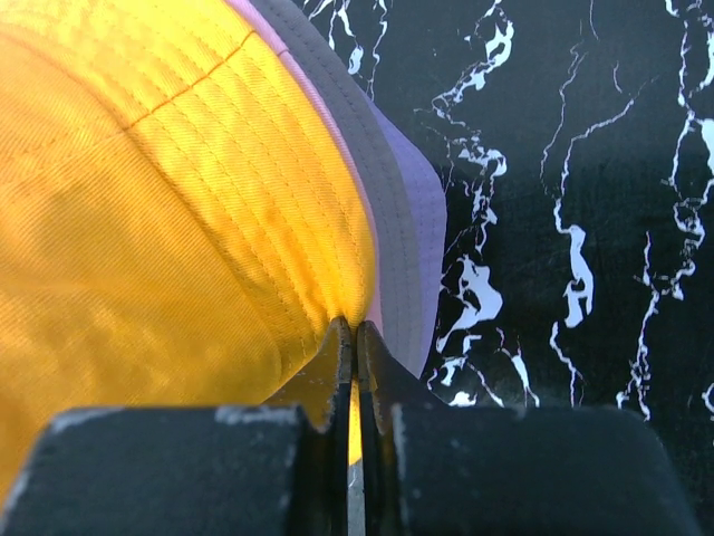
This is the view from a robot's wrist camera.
pixel <490, 42> z distance from camera: 26.3 centimetres
pixel <486, 183> depth (from camera): 25.5 centimetres
pixel <359, 247> z distance from camera: 13.2 centimetres
camera-nearest of pixel <457, 36> and pixel <292, 86>: Pixel <292, 86>
pixel <509, 360> camera range: 23.8 centimetres
range to pixel <572, 77>: 23.5 centimetres
estimated 3D distance, pixel <457, 36> to pixel <490, 42>: 2.3 centimetres
